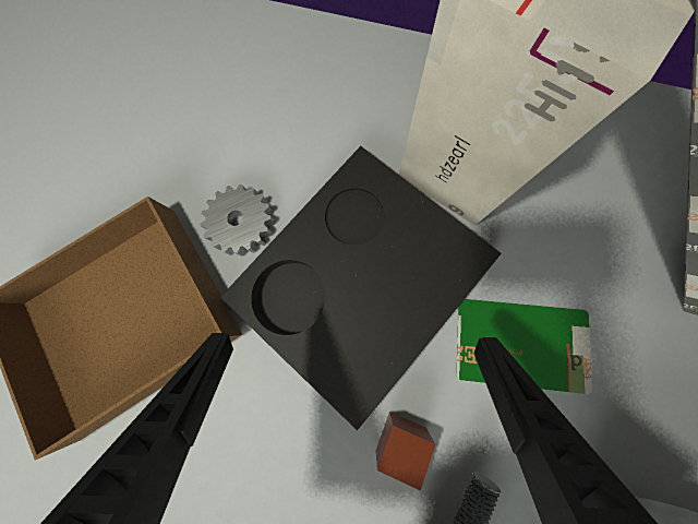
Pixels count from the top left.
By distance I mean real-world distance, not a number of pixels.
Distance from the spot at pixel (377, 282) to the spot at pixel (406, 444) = 9.6 centimeters
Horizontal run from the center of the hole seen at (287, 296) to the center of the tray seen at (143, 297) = 12.2 centimeters
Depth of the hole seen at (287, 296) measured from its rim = 1.3 centimeters
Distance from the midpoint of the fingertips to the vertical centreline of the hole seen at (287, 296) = 5.2 centimeters
